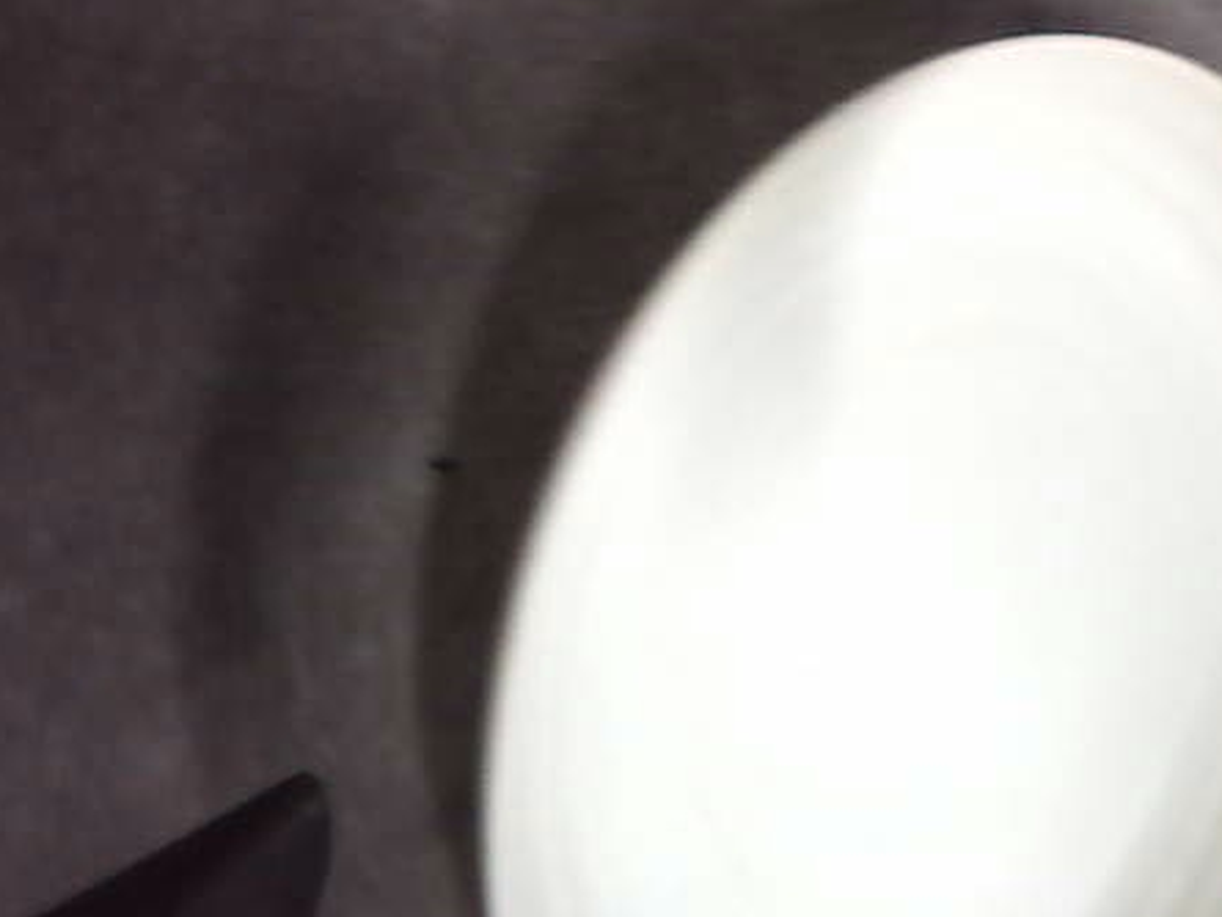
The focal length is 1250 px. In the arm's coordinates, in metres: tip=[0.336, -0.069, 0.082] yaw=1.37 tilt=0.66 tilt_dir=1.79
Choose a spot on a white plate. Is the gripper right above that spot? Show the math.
White plate: at (942, 612)
Spot straight below the gripper: (562, 688)
Offset right in the image ~ 0.076 m
Offset up in the image ~ 0.000 m
Image right, in the arm's axes = (cos(yaw), sin(yaw)) = (cos(1.37), sin(1.37)) = (0.199, 0.980)
Image up, in the arm's axes = (-sin(yaw), cos(yaw)) = (-0.980, 0.199)
Move = offset right * image right + offset up * image up = 0.076 * (0.199, 0.980) + 0.000 * (-0.980, 0.199) = (0.015, 0.074) m
New position = tip + move = (0.336, -0.069) + (0.015, 0.074) = (0.351, 0.005) m
Distance to move = sqrt(0.015**2 + 0.074**2) = 0.076 m
Lined up (within 0.02 m)? 0.076 >= 0.02, so no
